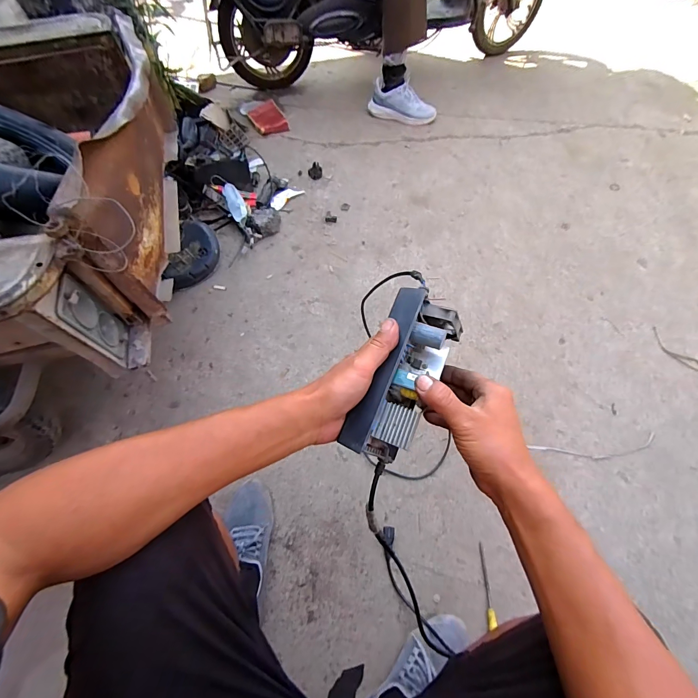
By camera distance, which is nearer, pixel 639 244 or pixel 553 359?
pixel 553 359

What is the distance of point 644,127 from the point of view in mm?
1382

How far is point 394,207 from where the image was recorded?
4.056 ft

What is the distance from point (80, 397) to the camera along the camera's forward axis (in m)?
0.917

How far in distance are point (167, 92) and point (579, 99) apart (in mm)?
1631

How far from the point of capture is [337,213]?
1.224 metres

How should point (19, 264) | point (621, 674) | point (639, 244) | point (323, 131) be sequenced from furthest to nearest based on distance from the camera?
point (323, 131)
point (639, 244)
point (19, 264)
point (621, 674)

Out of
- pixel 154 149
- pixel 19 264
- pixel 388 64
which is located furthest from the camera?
pixel 388 64

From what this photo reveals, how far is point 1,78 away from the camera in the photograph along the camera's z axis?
2.299ft

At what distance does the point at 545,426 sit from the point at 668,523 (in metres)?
0.301

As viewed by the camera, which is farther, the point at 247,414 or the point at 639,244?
the point at 639,244

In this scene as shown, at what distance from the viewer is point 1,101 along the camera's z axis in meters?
0.740

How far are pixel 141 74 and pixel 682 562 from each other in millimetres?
1377

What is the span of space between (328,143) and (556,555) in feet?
4.984

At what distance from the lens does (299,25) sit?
133.1 centimetres

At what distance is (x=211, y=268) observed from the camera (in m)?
1.079

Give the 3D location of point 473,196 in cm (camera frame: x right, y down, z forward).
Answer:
(44.7, -55.0, 124.8)

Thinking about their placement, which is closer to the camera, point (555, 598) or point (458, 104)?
point (555, 598)

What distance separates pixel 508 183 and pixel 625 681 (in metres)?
1.374

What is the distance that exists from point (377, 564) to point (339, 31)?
1.851 metres

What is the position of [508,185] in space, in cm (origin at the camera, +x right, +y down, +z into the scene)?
(58.1, -59.4, 126.0)

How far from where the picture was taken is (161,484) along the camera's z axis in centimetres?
26.9

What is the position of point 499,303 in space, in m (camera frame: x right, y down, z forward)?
(0.453, -0.137, 1.044)
